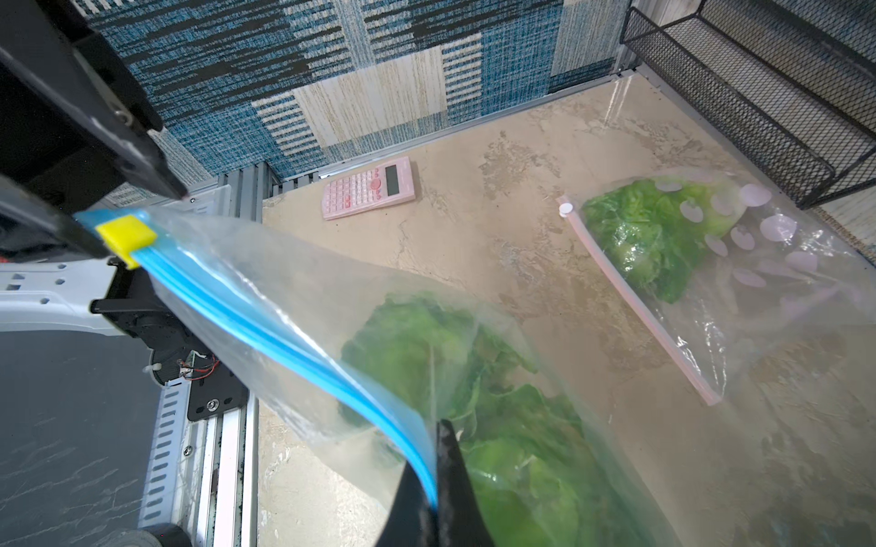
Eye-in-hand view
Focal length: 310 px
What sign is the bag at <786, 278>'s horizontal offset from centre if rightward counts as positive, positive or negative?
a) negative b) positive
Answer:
b) positive
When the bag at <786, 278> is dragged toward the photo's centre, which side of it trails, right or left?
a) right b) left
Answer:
a) right
